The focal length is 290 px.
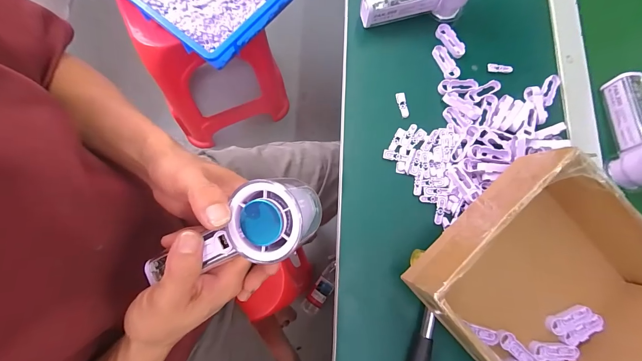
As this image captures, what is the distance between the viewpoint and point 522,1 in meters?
0.429

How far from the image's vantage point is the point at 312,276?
1.004 m

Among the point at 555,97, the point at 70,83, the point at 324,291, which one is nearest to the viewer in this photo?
the point at 70,83

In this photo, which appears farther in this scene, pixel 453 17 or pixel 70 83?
pixel 453 17

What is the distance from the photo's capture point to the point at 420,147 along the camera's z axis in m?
0.369

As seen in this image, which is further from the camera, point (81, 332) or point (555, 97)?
point (555, 97)

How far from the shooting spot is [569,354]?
0.311 metres

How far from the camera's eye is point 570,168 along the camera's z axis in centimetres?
27.1

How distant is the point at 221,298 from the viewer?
0.797 ft

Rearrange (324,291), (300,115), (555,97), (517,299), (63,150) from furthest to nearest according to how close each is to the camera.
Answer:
(300,115)
(324,291)
(555,97)
(517,299)
(63,150)

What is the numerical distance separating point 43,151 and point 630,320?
1.806 ft

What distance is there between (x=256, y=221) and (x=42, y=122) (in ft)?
0.568

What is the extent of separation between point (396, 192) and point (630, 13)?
1.298m

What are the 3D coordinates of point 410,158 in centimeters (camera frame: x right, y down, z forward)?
(11.1, -2.7, 36.4)

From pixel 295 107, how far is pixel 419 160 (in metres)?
0.882

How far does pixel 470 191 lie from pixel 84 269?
0.391 m

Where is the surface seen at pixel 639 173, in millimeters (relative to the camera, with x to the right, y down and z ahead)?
(382, -8, 352)

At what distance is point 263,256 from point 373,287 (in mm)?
190

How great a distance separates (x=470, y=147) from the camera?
1.179 feet

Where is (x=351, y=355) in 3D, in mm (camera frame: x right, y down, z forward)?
(35, 199, 333)

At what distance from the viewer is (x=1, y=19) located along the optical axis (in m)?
0.240

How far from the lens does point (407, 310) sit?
331 mm

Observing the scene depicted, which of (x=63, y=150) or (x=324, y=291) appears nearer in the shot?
(x=63, y=150)
